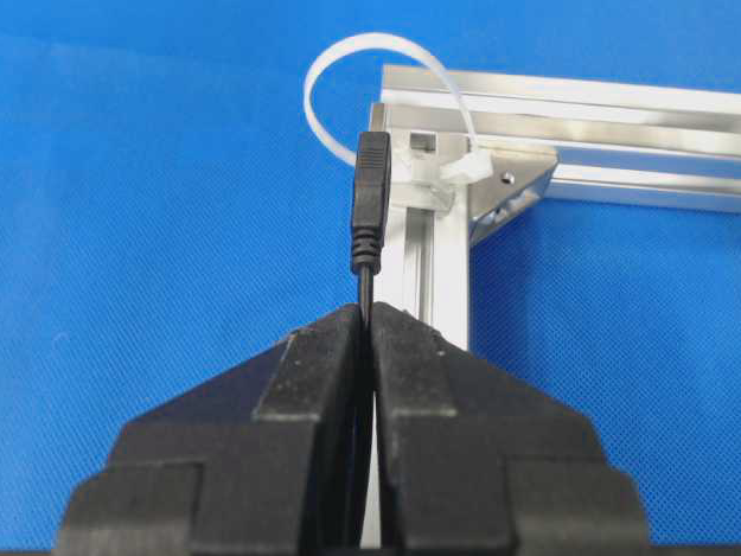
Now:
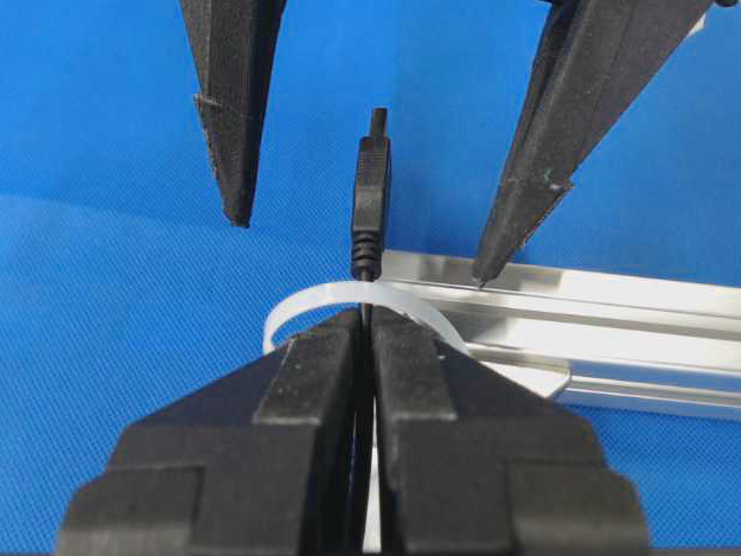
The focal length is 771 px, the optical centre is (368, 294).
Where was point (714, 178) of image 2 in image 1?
[689, 25]
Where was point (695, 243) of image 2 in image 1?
[671, 77]
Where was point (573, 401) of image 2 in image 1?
[561, 194]
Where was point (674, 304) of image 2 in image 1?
[644, 103]
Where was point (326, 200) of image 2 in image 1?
hidden
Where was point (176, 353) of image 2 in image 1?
[227, 166]
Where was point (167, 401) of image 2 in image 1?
[222, 200]
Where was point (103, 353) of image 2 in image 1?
[167, 166]
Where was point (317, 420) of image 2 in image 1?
on the gripper
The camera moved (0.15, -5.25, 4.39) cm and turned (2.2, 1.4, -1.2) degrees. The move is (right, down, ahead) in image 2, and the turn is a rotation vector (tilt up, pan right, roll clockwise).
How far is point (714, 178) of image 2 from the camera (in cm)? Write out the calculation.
Match in image 1: (689, 25)
Lens distortion: small
Corrected for the turn = (689, 25) rotated by (-2.2, -1.4, 1.2) degrees = (668, 67)
Shift in y = 67 - 178 = -111 px
Pixels from centre = 67 - 294 = -227 px
Depth = (focal length * move down - pixels from centre * move ahead) / shift = (771 * (-5.25) - (-227) * 4.39) / (-111) = (-4047.75 - (-996.53)) / (-111) = -3051.22 / (-111) = 27.5 cm
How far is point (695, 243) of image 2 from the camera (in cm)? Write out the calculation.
Match in image 1: (671, 77)
Lens distortion: small
Corrected for the turn = (671, 77) rotated by (-2.2, -1.4, 1.2) degrees = (651, 117)
Shift in y = 117 - 243 = -126 px
Pixels from centre = 117 - 294 = -177 px
Depth = (focal length * move down - pixels from centre * move ahead) / shift = (771 * (-5.25) - (-177) * 4.39) / (-126) = (-4047.75 - (-777.03)) / (-126) = -3270.72 / (-126) = 26.0 cm
